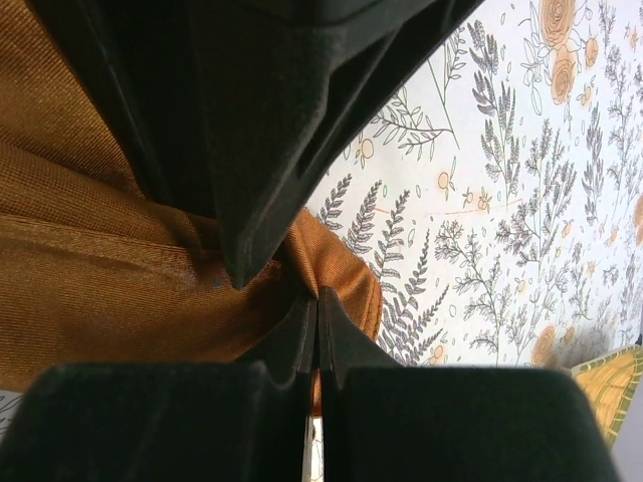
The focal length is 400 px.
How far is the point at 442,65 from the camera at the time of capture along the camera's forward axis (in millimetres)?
178

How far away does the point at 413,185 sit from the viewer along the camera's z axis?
0.612 ft

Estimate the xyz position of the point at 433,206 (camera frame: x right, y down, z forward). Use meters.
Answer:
(0.057, -0.020, 0.200)

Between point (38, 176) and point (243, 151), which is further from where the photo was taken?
point (38, 176)

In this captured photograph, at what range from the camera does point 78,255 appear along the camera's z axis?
0.104m

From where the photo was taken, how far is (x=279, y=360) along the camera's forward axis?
3.16 inches

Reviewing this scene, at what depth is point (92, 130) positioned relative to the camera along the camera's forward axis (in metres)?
0.101

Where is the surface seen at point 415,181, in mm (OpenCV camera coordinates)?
(44, -30, 187)

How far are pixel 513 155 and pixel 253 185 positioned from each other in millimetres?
211

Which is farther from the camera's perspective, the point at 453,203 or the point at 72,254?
the point at 453,203

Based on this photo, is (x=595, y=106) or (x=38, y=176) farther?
(x=595, y=106)

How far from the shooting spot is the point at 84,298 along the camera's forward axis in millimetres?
108

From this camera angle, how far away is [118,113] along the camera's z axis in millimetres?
84

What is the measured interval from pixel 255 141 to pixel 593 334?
0.486 metres

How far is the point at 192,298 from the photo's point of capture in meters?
0.128

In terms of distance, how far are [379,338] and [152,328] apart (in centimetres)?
11.6

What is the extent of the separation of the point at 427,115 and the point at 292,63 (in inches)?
5.80
